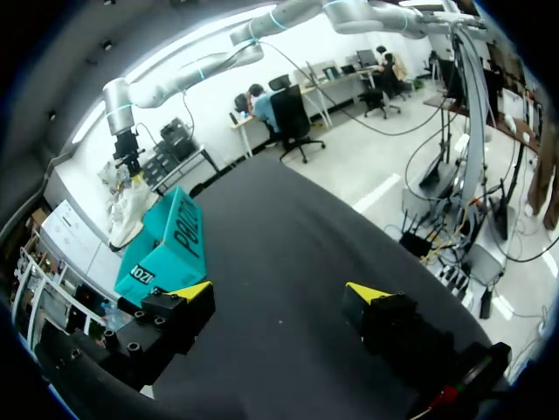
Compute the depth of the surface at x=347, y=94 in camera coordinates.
around 320.0 cm

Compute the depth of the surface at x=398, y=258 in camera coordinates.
around 27.4 cm

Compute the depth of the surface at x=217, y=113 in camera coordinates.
around 261.7 cm

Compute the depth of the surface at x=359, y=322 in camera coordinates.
around 7.7 cm

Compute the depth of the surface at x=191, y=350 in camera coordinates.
around 30.1 cm

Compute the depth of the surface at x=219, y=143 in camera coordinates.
around 290.2 cm

